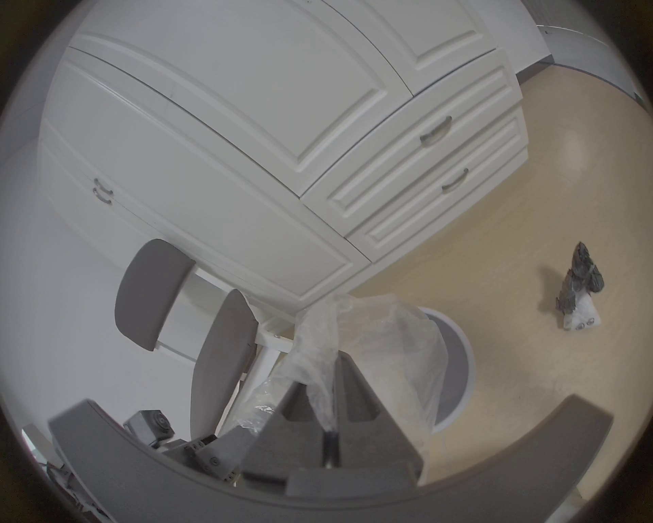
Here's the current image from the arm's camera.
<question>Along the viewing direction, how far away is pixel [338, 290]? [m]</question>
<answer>Approx. 0.760m</answer>
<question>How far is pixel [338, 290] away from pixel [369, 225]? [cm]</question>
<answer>Approx. 33.2cm</answer>
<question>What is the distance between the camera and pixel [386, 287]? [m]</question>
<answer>Approx. 0.659m</answer>
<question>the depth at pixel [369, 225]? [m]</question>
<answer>Approx. 0.546m</answer>
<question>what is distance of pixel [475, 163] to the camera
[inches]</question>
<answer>Approx. 16.1in</answer>
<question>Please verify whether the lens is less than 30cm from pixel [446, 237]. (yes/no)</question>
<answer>No</answer>
